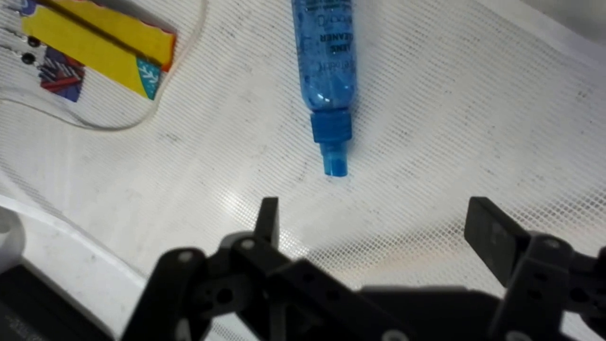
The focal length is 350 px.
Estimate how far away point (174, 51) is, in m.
0.23
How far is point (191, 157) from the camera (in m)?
0.24
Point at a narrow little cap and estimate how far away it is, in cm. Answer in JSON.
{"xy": [334, 159], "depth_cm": 20.5}
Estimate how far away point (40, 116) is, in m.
0.26
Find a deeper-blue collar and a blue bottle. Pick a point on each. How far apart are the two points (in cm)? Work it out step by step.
Deeper-blue collar: pixel (331, 127), depth ≈ 19.5 cm
Blue bottle: pixel (326, 70), depth ≈ 18.5 cm
Difference across the image ≈ 2.9 cm
Depth difference = 19.5 − 18.5 = 1.0 cm
Total distance = √(difference across the image² + depth difference²) = √(2.9² + 1.0²) = 3.1 cm
